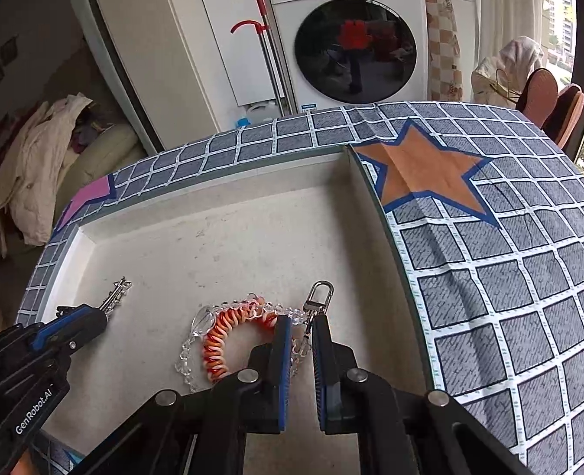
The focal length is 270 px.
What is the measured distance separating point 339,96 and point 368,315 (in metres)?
1.12

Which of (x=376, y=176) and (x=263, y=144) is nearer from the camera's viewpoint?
(x=376, y=176)

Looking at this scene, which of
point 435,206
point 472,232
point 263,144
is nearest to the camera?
point 472,232

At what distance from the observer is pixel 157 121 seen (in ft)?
2.85

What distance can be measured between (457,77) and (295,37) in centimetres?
74.6

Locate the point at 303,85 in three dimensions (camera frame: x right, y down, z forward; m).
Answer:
(0.046, -0.652, 1.010)

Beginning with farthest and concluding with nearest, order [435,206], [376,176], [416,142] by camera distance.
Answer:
[416,142] > [376,176] > [435,206]

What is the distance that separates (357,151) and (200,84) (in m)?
0.79

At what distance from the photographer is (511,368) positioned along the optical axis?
3.71 inches

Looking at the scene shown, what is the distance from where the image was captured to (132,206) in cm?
21.8

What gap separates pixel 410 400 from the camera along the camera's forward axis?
0.205 feet

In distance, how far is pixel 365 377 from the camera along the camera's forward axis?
7.1cm

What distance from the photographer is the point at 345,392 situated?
2.71 inches

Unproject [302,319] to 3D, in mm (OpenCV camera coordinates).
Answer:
(6, 44, 140)

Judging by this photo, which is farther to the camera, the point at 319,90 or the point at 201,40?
the point at 319,90

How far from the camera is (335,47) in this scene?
2.818 ft

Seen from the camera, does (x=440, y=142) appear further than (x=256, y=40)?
No

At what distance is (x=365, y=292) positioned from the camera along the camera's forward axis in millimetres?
147

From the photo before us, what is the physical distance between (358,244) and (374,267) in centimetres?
2.2

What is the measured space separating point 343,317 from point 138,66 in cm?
102.6

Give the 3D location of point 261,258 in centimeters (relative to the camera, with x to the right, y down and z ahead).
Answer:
(-2.1, 1.4, 17.9)

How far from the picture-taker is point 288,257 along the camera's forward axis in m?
0.18

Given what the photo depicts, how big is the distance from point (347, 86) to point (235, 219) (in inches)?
41.02
